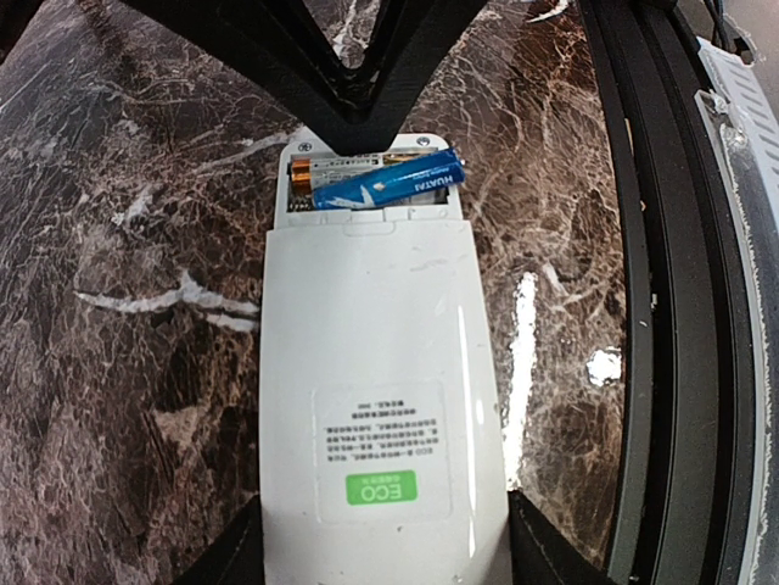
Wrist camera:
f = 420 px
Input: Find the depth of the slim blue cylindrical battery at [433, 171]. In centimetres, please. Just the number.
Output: 10.8
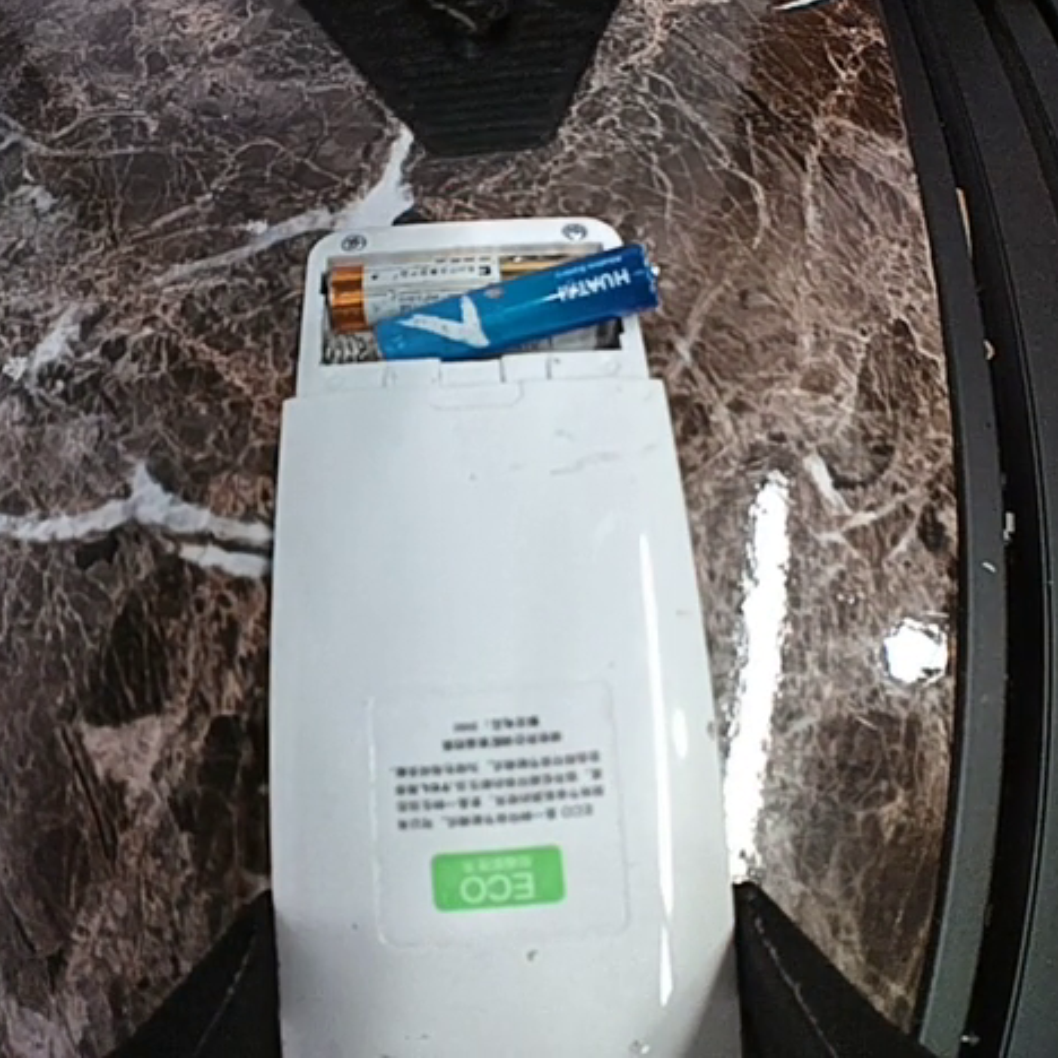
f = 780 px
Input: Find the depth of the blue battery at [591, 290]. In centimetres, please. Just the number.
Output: 10.7
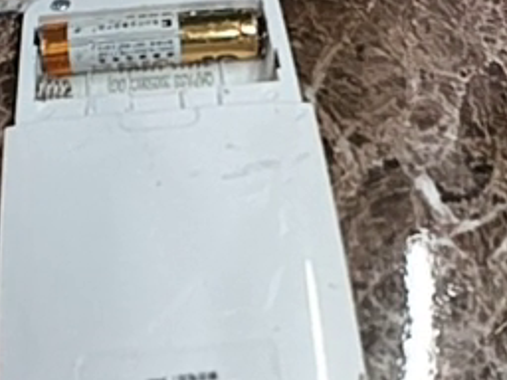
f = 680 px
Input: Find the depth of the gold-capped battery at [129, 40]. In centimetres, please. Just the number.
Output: 12.7
